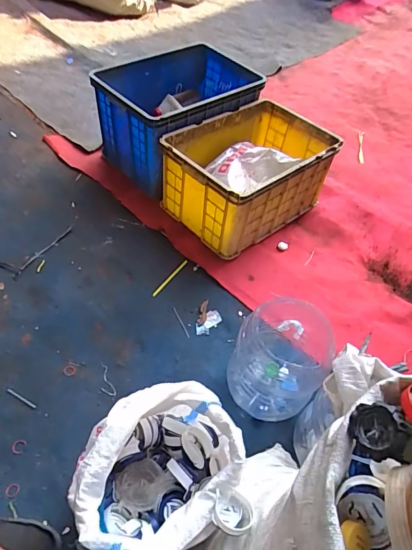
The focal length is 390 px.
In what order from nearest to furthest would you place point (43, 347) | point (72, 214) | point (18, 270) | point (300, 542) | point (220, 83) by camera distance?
point (300, 542)
point (43, 347)
point (18, 270)
point (72, 214)
point (220, 83)

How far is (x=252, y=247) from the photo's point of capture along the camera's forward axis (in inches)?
60.44

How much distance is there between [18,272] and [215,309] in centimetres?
72.4

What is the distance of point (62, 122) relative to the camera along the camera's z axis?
2.145 meters

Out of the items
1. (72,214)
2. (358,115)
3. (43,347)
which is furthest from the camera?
(358,115)

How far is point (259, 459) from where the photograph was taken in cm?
93.9

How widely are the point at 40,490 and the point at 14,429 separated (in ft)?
0.632

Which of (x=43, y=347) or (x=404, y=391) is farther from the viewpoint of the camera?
(x=43, y=347)

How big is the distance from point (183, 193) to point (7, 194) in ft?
2.584

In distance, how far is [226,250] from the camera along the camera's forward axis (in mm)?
1515

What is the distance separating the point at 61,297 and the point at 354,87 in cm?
223.5

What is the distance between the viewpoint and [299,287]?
144.7 centimetres

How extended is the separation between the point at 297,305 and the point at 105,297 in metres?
0.698

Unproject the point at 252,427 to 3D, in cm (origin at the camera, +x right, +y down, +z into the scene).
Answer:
(13.4, 43.6, 112.5)

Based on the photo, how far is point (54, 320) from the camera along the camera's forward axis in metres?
1.314

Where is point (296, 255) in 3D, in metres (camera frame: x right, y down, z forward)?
(0.353, -0.077, 1.539)

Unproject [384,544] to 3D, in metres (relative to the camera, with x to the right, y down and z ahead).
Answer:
(0.176, 0.265, 0.388)

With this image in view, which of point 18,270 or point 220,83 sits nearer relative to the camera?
point 18,270

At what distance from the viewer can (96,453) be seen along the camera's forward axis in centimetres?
63.0

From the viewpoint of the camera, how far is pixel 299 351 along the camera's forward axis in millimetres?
1189

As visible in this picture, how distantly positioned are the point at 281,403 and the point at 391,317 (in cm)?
58.0

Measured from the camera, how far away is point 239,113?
1.701 meters

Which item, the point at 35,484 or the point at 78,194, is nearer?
the point at 35,484
